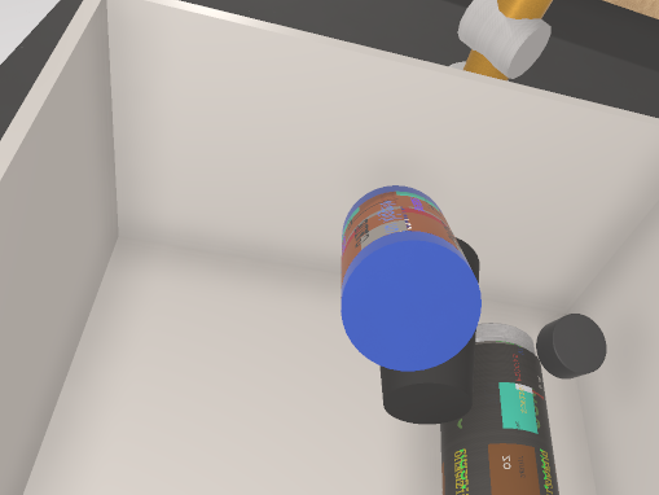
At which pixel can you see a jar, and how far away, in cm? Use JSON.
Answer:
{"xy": [501, 456], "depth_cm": 41.7}

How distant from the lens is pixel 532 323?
1.905 feet

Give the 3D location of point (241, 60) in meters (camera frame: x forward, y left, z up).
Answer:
(0.416, 0.052, 0.113)

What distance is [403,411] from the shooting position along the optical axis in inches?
17.16

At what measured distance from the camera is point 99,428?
18.09 inches

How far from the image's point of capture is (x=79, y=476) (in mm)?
439

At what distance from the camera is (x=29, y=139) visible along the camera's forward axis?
1.043ft

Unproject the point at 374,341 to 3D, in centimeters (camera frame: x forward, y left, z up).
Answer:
(32.4, -2.2, -4.5)

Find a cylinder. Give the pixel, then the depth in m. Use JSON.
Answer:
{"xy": [571, 346], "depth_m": 0.462}

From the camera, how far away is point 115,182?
508 millimetres

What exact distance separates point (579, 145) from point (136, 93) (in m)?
0.291

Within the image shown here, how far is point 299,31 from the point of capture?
40.4cm

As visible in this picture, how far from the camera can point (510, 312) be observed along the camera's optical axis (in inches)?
22.95

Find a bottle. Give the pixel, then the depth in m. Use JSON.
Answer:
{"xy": [405, 281], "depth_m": 0.314}

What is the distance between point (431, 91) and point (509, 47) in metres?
0.274
